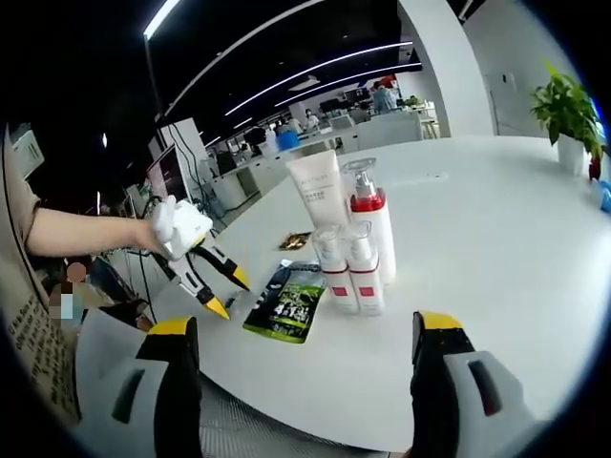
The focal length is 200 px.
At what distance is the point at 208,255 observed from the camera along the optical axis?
29.8 cm

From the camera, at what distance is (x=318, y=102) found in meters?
4.721

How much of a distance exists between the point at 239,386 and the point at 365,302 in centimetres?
18.8

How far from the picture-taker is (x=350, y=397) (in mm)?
139

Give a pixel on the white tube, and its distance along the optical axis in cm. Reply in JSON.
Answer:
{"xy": [317, 188], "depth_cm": 22.2}

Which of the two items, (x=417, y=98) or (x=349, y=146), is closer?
(x=349, y=146)

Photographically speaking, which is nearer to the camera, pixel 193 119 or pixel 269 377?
pixel 269 377

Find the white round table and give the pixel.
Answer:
[495, 229]

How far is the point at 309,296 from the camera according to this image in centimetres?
28.2

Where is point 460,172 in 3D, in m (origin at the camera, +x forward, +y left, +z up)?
(0.433, -0.451, 0.161)

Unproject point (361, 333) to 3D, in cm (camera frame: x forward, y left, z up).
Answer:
(20.3, -6.6, -12.2)

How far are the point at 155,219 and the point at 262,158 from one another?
288.5cm

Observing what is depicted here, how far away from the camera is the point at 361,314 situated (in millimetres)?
222

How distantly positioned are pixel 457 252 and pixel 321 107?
17.582 feet

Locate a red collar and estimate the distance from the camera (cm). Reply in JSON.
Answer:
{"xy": [367, 203], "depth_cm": 20.1}

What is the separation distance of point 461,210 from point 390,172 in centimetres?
33.6

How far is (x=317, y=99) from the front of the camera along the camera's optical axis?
184.12 inches

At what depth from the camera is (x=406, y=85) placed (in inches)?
138.82

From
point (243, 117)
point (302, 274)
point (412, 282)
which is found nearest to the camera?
point (412, 282)

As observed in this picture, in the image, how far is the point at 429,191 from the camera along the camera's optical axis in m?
0.414
